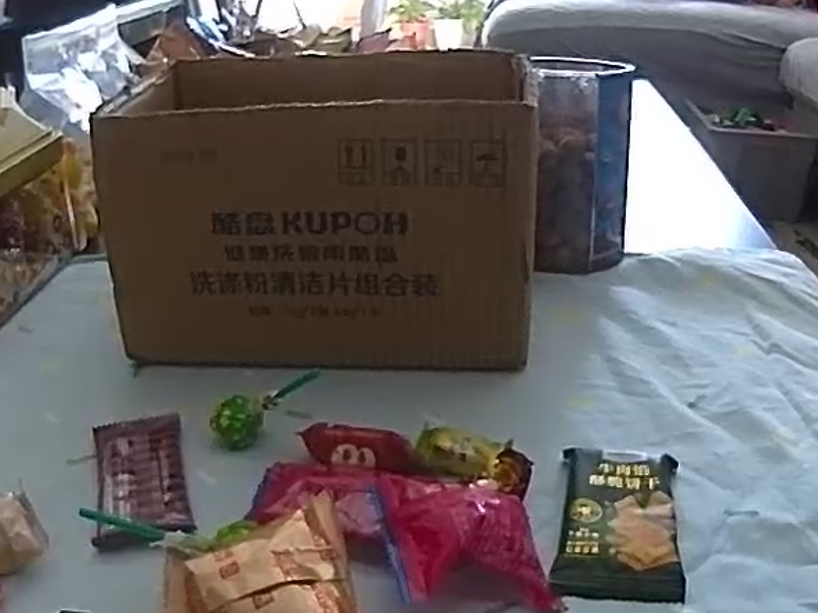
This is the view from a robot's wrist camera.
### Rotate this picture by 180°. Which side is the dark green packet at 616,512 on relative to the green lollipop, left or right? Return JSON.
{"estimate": "left"}

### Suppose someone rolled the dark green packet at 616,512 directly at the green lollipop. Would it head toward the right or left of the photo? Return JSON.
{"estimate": "left"}

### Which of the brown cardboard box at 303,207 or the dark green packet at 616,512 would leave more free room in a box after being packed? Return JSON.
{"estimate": "the dark green packet"}

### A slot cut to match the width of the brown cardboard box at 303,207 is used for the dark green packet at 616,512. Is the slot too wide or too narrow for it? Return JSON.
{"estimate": "too wide"}

